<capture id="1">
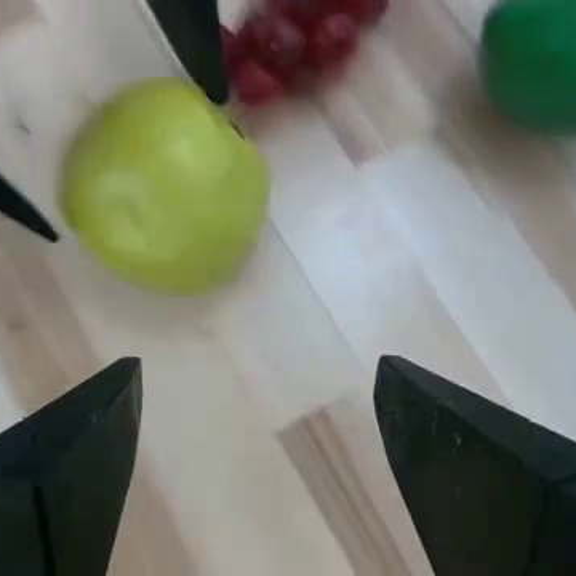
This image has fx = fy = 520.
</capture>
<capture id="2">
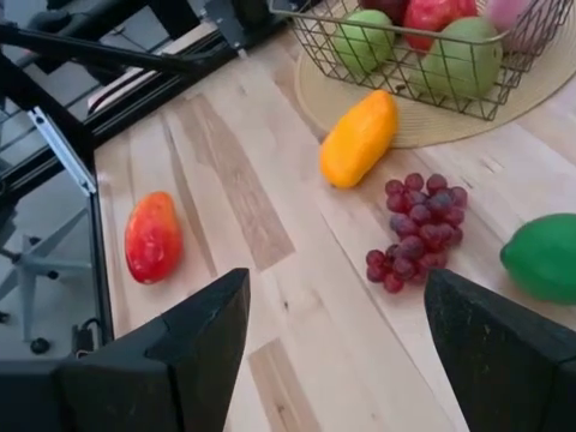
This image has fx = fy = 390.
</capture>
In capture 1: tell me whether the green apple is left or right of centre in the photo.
left
